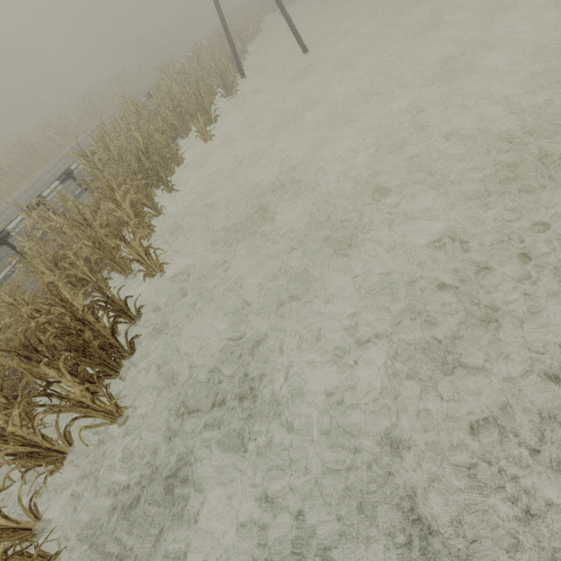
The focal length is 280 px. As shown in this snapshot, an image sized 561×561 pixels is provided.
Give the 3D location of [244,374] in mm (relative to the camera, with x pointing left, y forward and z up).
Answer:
(553, 4367, -1467)

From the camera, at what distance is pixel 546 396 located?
3.01 meters

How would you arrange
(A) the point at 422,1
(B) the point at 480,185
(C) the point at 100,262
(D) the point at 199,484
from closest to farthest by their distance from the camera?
(D) the point at 199,484 < (B) the point at 480,185 < (C) the point at 100,262 < (A) the point at 422,1

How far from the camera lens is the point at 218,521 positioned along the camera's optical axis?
3.25 m

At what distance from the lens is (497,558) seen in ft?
7.95

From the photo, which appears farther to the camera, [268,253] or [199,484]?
[268,253]

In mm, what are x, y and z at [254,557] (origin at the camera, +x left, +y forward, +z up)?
(272, 2945, -2913)

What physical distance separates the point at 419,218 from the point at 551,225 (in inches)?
72.7

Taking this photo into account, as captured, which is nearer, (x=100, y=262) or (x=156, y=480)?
(x=156, y=480)

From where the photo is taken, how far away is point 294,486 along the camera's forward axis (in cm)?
323

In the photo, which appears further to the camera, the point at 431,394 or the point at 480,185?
the point at 480,185

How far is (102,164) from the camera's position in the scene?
9078 mm

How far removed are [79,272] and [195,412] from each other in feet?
14.3

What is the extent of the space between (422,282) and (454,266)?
0.56 metres

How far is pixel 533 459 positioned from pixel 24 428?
19.3ft

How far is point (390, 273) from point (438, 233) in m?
1.17

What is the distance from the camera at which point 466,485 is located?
2773 mm

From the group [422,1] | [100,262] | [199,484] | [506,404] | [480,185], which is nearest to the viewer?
[506,404]

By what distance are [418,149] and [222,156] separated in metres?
6.89

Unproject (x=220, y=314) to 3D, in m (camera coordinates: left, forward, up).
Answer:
(1.15, 5.36, -0.65)

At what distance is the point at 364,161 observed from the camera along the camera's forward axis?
713 centimetres

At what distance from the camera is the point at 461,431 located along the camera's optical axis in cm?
305

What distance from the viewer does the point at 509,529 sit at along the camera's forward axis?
251 centimetres
